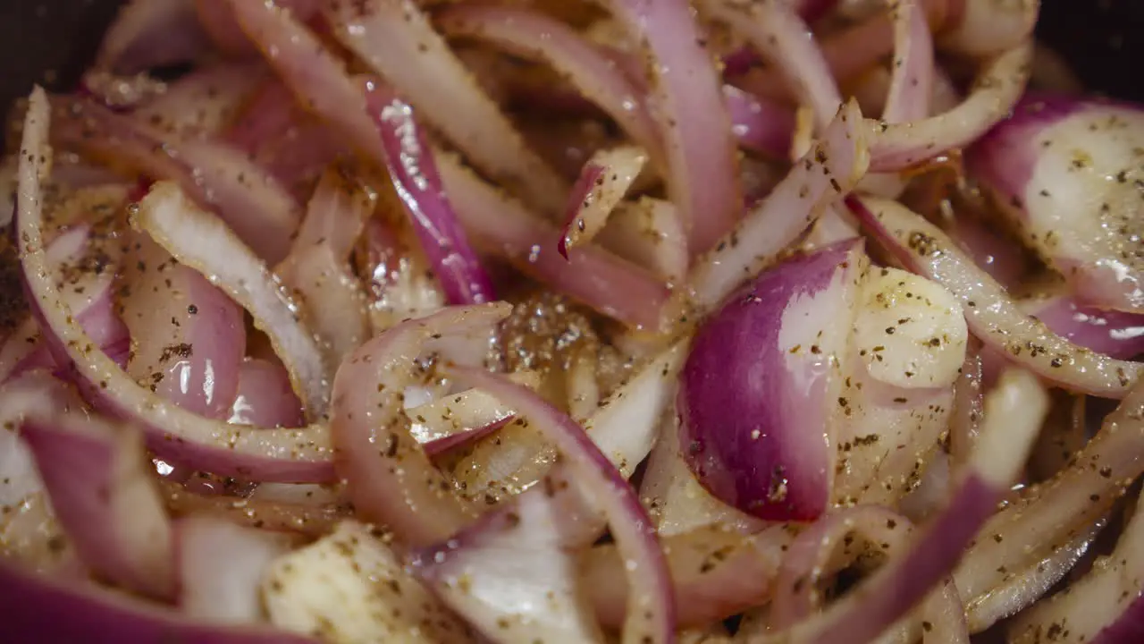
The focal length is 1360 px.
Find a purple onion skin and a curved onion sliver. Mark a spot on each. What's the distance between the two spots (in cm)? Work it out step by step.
Purple onion skin: at (768, 388), depth ≈ 16.2 cm
Curved onion sliver: at (126, 392), depth ≈ 16.2 cm
Offset across the image ≈ 7.6 cm
Depth offset = 16.2 - 16.2 = 0.0 cm
Total distance = √(offset across the image² + depth offset²) = √(7.6² + 0.0²) = 7.6 cm
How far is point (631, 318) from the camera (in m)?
0.182
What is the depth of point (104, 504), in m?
0.141
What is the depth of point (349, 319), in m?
0.184
